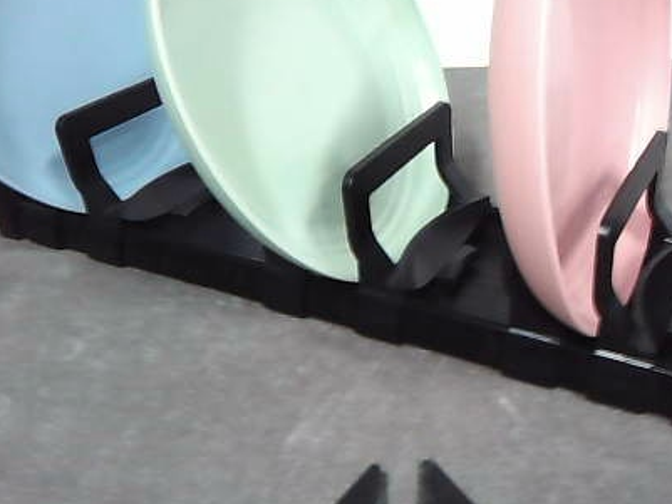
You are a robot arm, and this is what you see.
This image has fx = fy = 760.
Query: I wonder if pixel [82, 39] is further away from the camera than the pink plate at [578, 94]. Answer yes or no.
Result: Yes.
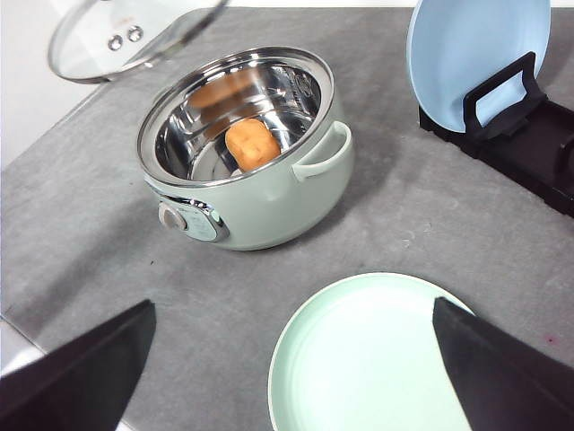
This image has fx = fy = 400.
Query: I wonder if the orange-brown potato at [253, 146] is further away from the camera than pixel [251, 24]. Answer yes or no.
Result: No.
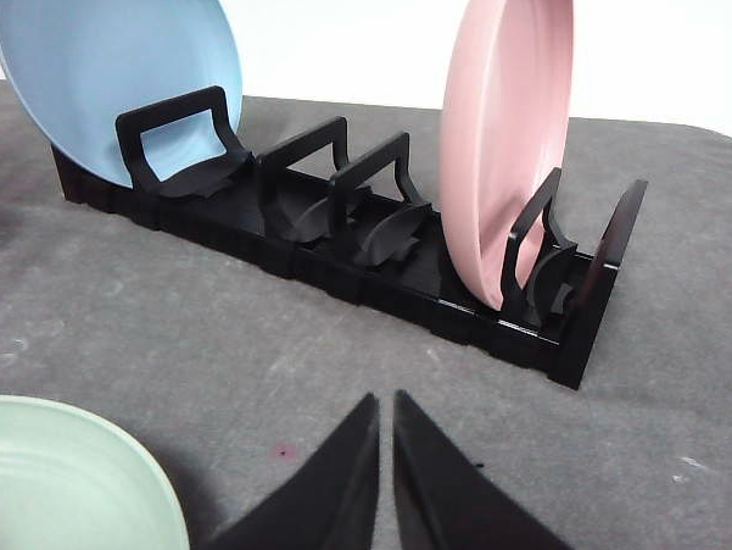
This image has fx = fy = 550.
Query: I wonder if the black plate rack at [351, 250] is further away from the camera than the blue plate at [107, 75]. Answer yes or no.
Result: No.
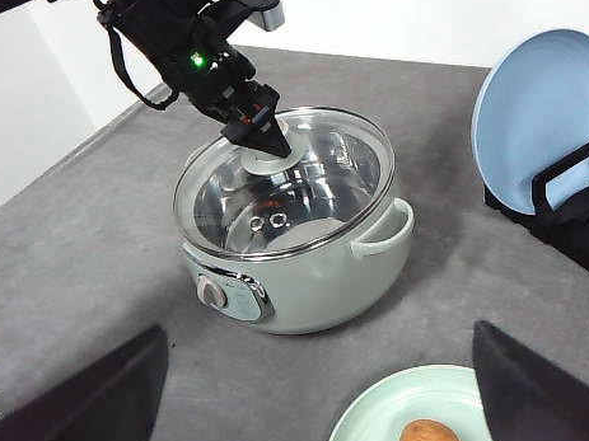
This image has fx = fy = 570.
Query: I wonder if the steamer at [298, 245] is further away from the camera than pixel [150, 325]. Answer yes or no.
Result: No.
